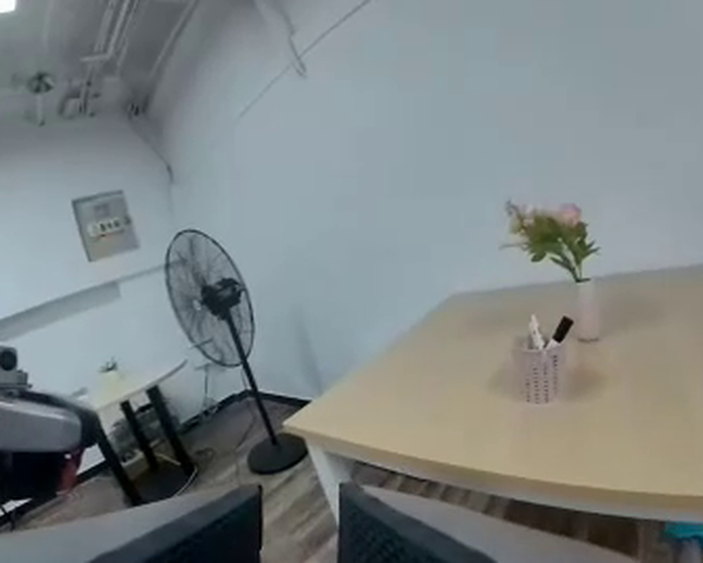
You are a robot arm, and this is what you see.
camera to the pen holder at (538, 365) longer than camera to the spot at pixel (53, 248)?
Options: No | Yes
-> No
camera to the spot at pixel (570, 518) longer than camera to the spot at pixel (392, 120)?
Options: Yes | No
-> No
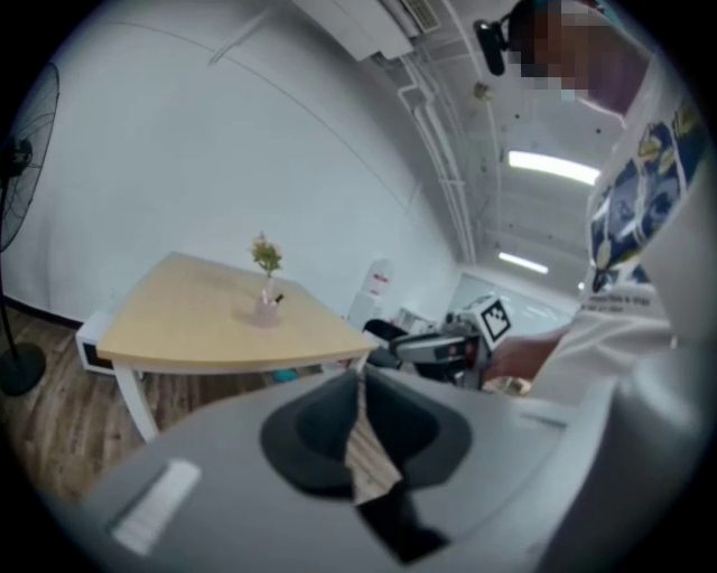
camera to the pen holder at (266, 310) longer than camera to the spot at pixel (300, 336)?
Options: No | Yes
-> No
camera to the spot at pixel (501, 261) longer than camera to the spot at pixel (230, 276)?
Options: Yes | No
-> Yes
